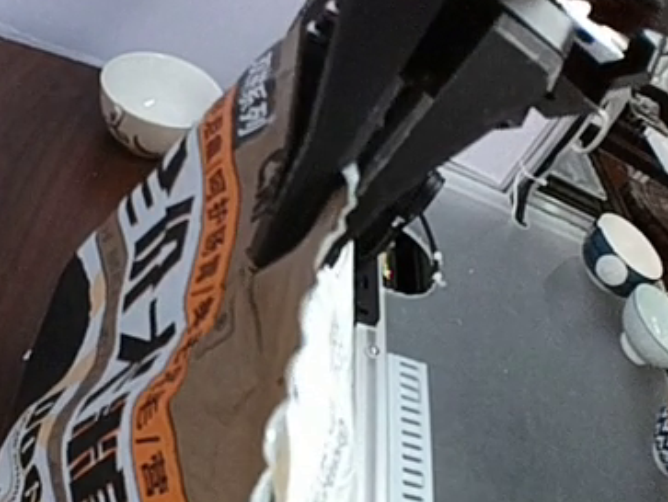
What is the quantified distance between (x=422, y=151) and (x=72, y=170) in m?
0.453

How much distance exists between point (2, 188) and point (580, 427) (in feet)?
1.891

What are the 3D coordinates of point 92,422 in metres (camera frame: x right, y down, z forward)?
(-0.077, 0.056, 0.184)

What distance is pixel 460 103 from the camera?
0.429ft

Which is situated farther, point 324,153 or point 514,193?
point 514,193

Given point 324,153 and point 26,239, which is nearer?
point 324,153

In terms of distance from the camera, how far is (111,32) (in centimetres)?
65.6

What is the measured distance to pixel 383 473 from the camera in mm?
442

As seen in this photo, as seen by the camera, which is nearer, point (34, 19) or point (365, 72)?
point (365, 72)

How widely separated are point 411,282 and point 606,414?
25.4 centimetres

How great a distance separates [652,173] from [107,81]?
1099 millimetres

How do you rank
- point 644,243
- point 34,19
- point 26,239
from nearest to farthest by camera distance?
1. point 26,239
2. point 34,19
3. point 644,243

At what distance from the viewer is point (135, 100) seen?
56.4cm

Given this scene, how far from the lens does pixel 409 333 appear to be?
0.552 metres

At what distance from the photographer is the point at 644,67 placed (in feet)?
0.460

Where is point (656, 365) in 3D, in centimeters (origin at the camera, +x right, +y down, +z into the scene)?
(38.1, 13.2, 65.8)

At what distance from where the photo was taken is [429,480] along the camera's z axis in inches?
17.88

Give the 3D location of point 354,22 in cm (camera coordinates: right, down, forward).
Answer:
(0.5, -4.7, 12.2)

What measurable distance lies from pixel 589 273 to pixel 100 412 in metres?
0.691

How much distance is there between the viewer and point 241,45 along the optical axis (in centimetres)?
67.4

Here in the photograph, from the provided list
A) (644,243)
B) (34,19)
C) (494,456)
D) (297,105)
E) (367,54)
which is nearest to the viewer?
(367,54)

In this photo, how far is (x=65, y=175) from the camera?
50.0 centimetres

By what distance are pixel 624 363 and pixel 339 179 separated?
2.144ft
